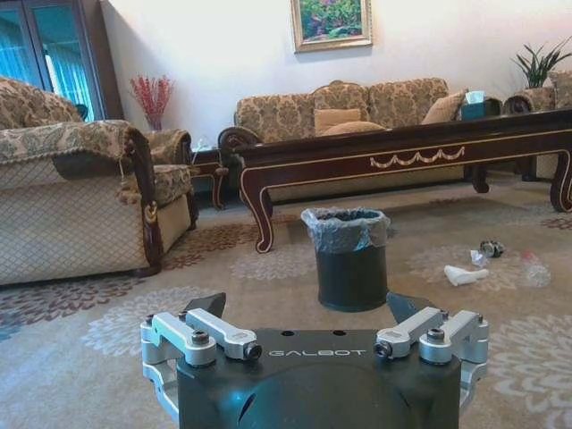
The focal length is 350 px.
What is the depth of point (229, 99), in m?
3.592
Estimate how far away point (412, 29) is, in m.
3.547
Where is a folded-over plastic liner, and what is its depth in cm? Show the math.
Pixel: (336, 230)
Edges: (308, 230), (385, 230)
Size in the image = 385 - 308 = 77 px
Real size: about 22.5 cm
Depth = focal length * real size / size in the image = 350 * 22.5 / 77 = 102.3 cm
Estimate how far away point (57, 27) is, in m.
3.049
